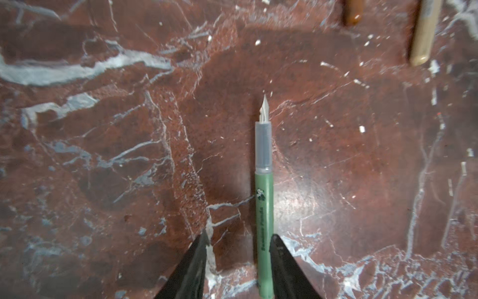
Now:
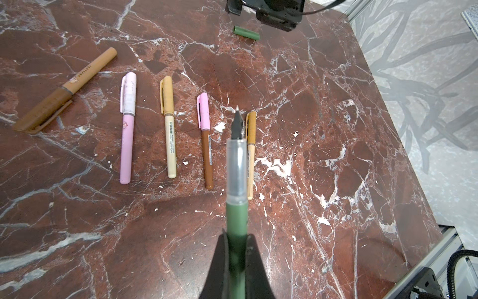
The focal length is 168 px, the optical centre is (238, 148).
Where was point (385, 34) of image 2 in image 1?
out of view
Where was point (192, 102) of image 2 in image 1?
out of view
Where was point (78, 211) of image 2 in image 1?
[132, 12]
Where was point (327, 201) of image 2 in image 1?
out of view
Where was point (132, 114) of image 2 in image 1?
out of view
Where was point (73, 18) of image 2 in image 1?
out of view
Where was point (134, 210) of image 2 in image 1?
[222, 34]
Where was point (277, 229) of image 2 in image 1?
[447, 131]
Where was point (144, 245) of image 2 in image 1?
[239, 99]
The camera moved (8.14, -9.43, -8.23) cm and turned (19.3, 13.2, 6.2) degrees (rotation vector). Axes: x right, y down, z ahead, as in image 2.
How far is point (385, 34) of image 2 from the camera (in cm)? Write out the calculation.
In image 1: out of view, so can't triangulate
Depth: about 56.4 cm
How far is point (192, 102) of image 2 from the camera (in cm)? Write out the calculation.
In image 1: out of view, so can't triangulate
Depth: about 26.6 cm
